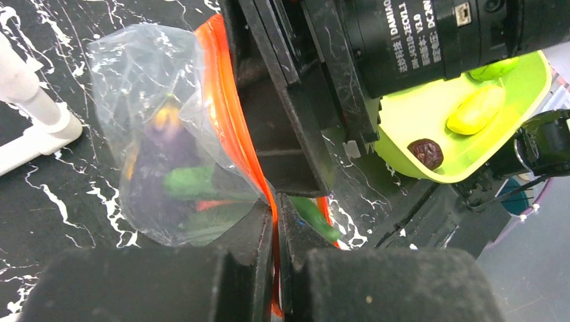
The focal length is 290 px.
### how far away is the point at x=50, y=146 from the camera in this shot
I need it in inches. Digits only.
12.3

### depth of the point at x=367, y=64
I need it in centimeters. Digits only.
12.6

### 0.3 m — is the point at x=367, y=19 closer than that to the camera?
Yep.

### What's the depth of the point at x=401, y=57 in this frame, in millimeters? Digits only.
124

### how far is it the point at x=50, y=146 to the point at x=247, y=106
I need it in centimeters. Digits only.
28.8

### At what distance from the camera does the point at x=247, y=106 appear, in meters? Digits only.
0.146

